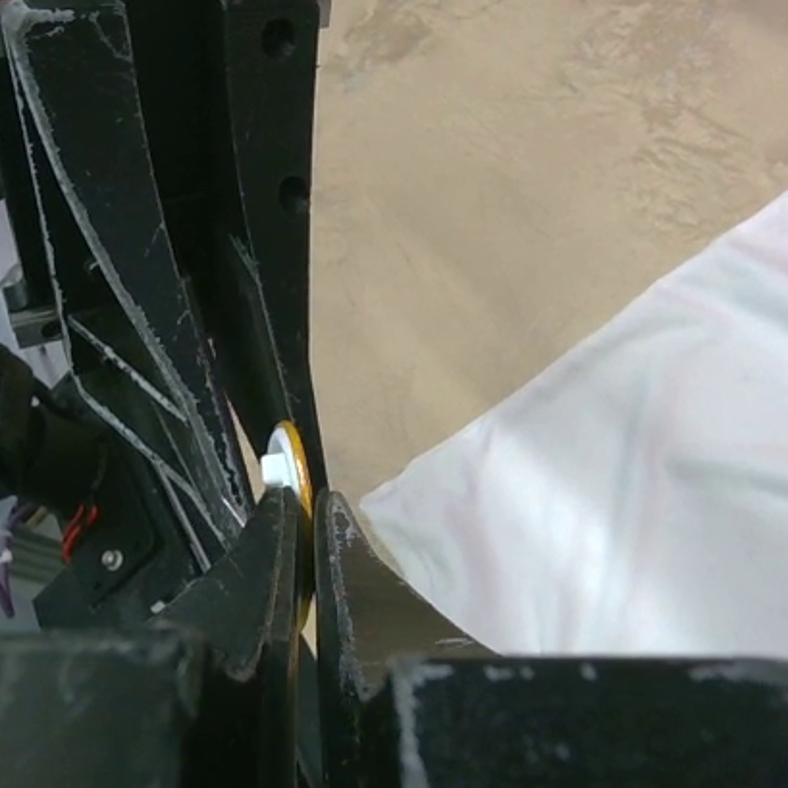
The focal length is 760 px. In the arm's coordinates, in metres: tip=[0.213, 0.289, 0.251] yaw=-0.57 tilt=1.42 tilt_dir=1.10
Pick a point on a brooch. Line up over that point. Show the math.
Brooch: at (289, 457)
Spot straight below the gripper: (613, 681)
Error right in the image ~ -0.006 m
Error up in the image ~ 0.013 m
Image right, in the arm's axes = (cos(yaw), sin(yaw)) = (cos(-0.57), sin(-0.57)) = (0.842, -0.540)
Image up, in the arm's axes = (-sin(yaw), cos(yaw)) = (0.540, 0.842)
Move = error right * image right + error up * image up = -0.006 * (0.842, -0.540) + 0.013 * (0.540, 0.842) = (0.002, 0.014) m
New position = tip + move = (0.213, 0.289) + (0.002, 0.014) = (0.215, 0.303) m
Distance to move = sqrt(0.002**2 + 0.014**2) = 0.014 m
Lined up already (within 0.02 m)? 0.014 < 0.02, so yes
